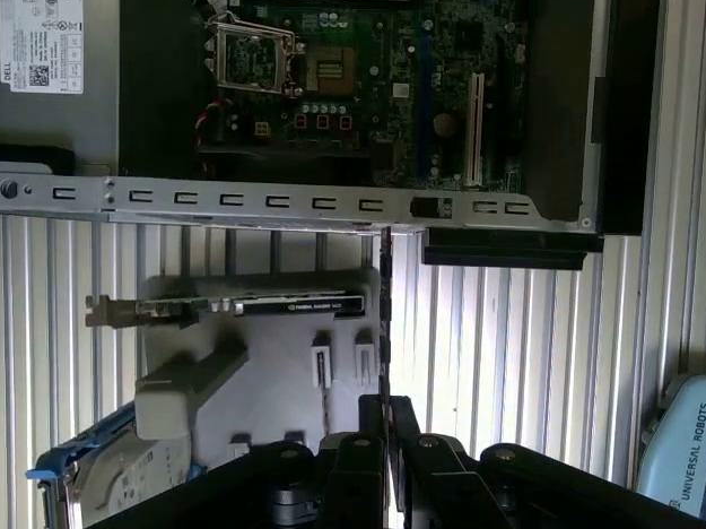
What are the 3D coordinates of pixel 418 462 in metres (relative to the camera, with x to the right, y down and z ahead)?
(0.015, 0.046, 0.103)

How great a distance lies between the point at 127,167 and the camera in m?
0.23

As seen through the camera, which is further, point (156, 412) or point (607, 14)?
point (156, 412)

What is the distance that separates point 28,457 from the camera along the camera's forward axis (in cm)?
39.7

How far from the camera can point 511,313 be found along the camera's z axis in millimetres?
381

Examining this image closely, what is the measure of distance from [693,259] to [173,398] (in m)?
0.42

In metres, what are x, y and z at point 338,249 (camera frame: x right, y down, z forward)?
(-0.012, -0.013, 0.379)

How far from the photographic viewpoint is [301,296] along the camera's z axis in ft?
1.01

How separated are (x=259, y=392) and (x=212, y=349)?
54mm

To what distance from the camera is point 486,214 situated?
0.21m

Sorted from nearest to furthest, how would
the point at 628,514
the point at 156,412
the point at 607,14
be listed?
the point at 628,514 < the point at 607,14 < the point at 156,412

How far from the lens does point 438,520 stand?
8.1 centimetres

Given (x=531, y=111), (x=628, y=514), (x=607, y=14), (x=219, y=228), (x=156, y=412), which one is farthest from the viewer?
(x=219, y=228)

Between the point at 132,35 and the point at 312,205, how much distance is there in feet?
0.46

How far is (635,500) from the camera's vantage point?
0.09 metres

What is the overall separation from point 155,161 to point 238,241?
0.12 metres

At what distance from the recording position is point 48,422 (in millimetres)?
394

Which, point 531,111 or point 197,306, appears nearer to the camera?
point 197,306

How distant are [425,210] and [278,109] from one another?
0.21 metres

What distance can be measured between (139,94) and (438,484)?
0.25 m

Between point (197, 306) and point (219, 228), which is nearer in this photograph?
point (197, 306)

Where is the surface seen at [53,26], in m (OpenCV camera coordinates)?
(-0.152, -0.120, 0.226)

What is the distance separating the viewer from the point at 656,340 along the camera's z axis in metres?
0.38
